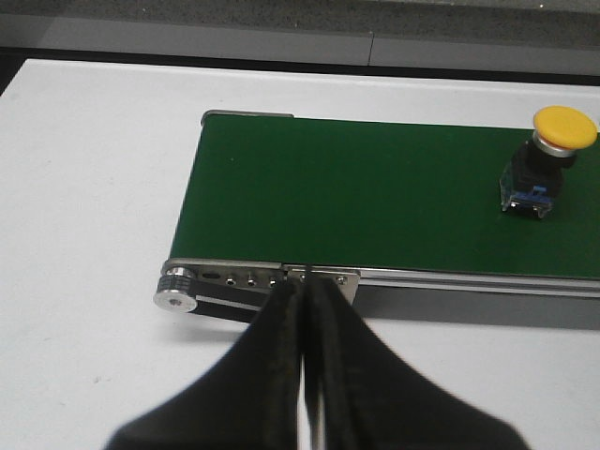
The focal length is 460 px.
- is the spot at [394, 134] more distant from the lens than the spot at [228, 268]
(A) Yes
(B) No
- A
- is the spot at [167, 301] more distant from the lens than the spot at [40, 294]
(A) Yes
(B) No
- B
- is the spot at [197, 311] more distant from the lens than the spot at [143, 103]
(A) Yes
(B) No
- B
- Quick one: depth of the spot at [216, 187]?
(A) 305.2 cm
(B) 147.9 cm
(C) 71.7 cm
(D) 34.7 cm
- D
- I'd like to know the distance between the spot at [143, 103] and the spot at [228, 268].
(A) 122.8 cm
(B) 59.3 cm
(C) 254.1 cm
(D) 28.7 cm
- D
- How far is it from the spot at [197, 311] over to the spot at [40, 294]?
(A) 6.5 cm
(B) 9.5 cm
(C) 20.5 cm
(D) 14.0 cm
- D
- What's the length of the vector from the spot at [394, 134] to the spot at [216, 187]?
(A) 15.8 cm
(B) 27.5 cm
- A
